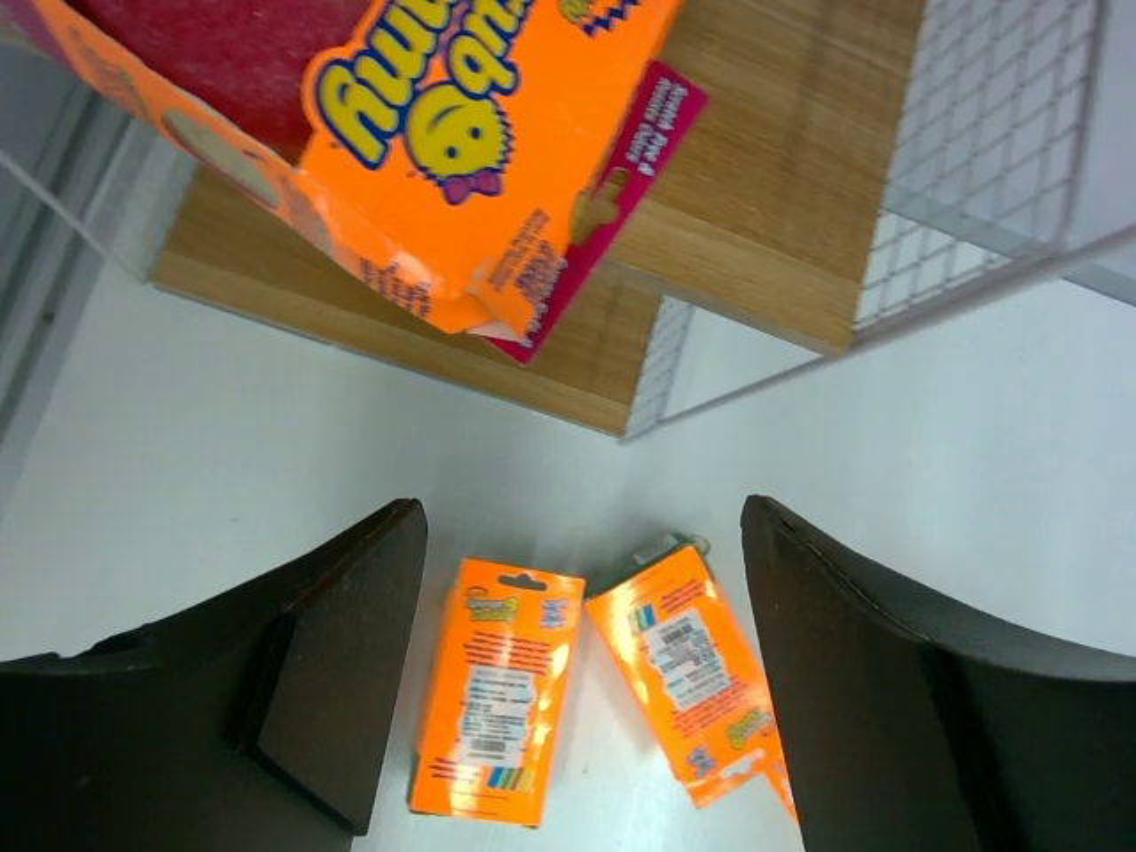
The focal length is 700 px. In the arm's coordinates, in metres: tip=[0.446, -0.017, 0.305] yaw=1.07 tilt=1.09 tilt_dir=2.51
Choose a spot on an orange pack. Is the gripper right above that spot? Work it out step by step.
Orange pack: pixel (487, 741)
Where the gripper would land: (474, 548)
Offset right in the picture ≈ 0.005 m
Offset up in the picture ≈ -0.100 m
Picture right, in the arm's axes = (cos(yaw), sin(yaw)) = (cos(1.07), sin(1.07)) = (0.480, 0.877)
Picture up, in the arm's axes = (-sin(yaw), cos(yaw)) = (-0.877, 0.480)
Move = offset right × picture right + offset up × picture up = 0.005 × (0.480, 0.877) + (-0.100) × (-0.877, 0.480) = (0.090, -0.044) m
New position = tip + move = (0.446, -0.017) + (0.090, -0.044) = (0.536, -0.061) m
Distance to move = √(0.090² + (-0.044)²) = 0.100 m
Lined up (within 0.02 m)? 0.100 ≥ 0.02, so no
